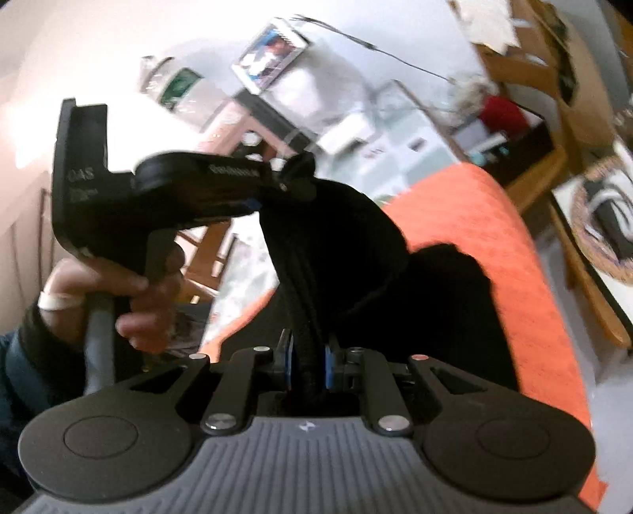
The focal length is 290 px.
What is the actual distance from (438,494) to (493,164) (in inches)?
32.12

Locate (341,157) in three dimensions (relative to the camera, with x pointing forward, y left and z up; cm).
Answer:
(78.0, -8.9, 30.4)

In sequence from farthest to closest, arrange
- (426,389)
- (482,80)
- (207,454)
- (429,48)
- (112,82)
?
(112,82), (429,48), (482,80), (426,389), (207,454)

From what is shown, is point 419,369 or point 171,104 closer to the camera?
point 419,369

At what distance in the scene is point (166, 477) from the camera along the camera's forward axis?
0.037 metres

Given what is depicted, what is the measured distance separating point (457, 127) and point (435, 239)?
2.267 feet

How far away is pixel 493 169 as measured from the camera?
0.640 meters

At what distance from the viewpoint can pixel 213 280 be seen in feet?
3.313

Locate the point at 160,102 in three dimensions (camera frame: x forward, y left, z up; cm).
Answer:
(81.7, 52.0, 57.3)

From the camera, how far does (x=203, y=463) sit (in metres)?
0.042

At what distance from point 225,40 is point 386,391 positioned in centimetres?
118.1

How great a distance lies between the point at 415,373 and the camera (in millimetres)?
78

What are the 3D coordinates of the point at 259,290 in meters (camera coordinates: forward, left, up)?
(0.702, 0.120, -0.057)

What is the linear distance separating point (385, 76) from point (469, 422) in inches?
44.03

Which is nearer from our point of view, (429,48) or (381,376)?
(381,376)

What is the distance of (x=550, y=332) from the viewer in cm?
19.3

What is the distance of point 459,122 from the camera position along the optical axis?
2.589 ft

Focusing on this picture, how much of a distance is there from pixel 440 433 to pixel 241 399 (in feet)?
0.152

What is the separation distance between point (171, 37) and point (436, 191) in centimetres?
111.7

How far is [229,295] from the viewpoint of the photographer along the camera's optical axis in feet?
2.771

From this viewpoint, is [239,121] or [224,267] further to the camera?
[224,267]

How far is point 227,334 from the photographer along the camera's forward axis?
0.667m

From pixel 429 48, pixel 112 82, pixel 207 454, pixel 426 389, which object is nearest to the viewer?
pixel 207 454
